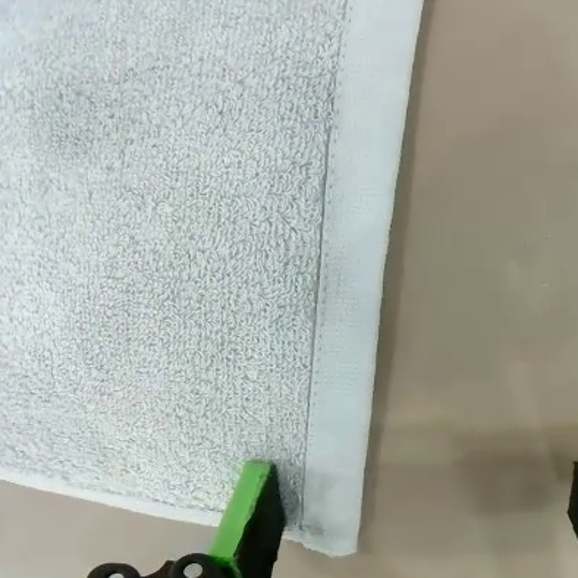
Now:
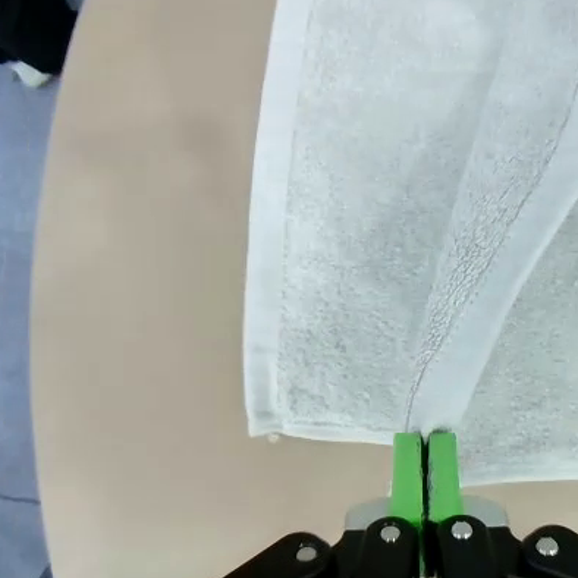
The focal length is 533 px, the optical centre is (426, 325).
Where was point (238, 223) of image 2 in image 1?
out of view
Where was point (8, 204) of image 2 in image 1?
out of view
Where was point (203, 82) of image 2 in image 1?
out of view
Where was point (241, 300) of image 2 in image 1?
out of view
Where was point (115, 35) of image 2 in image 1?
out of view
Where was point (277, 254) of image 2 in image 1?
out of view
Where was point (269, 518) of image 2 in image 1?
out of view
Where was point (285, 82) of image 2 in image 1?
out of view
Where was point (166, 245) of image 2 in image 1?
out of view
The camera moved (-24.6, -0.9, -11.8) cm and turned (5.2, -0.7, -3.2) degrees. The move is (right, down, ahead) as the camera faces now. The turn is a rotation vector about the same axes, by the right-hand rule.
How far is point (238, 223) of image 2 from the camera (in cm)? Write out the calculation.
Same point in image 1: out of view, so can't triangulate
Depth ≈ 23.0 cm
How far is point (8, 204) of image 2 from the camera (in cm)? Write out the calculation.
Same point in image 1: out of view, so can't triangulate
Depth ≈ 105.3 cm
